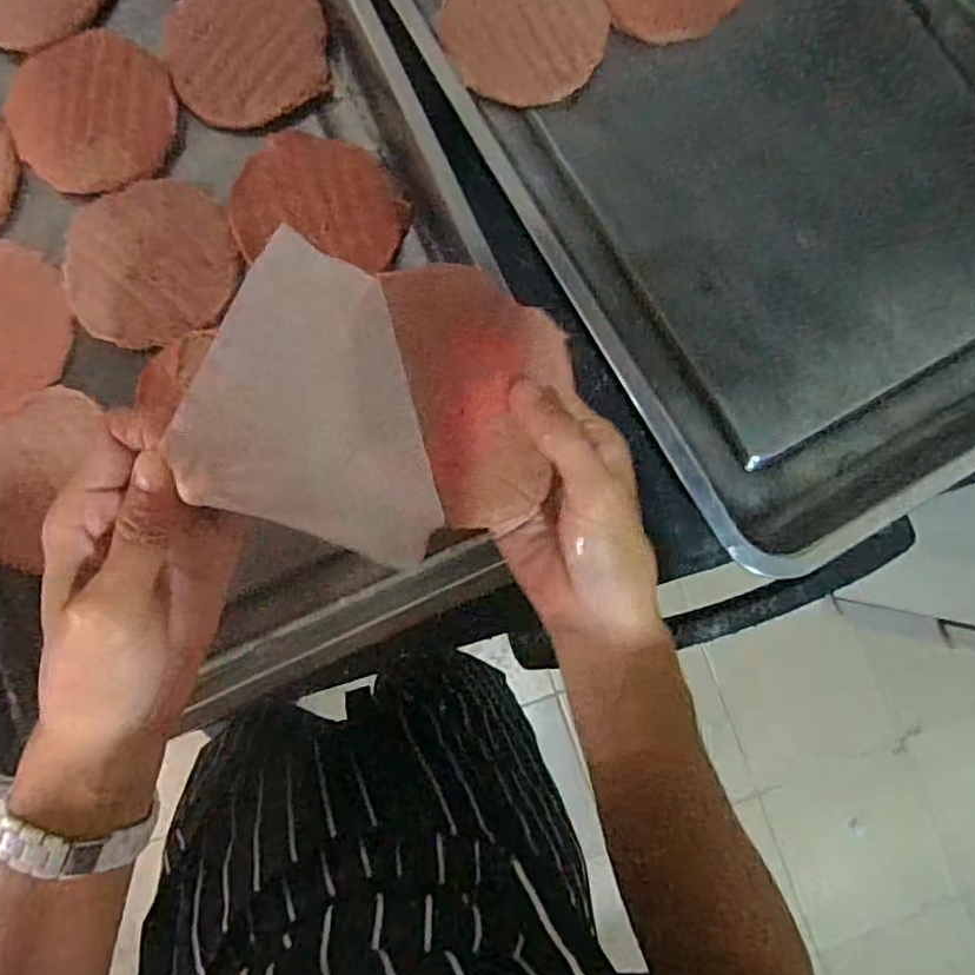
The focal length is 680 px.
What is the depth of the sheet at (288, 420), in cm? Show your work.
Endpoints: (319, 249), (192, 506)
True span ~ 11.1 cm
Span in the image = sqrt((319 - 192)**2 + (506 - 249)**2) = 287 px
Distance from the camera = focal length * true span / span in the image = 680 * 11.1 / 287 = 26.3 cm
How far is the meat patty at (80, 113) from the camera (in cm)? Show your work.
Endpoints: (2, 112), (178, 112)
True span ~ 11.8 cm
Span in the image = 178 - 2 = 176 px
Distance from the camera = focal length * true span / span in the image = 680 * 11.8 / 176 = 45.6 cm
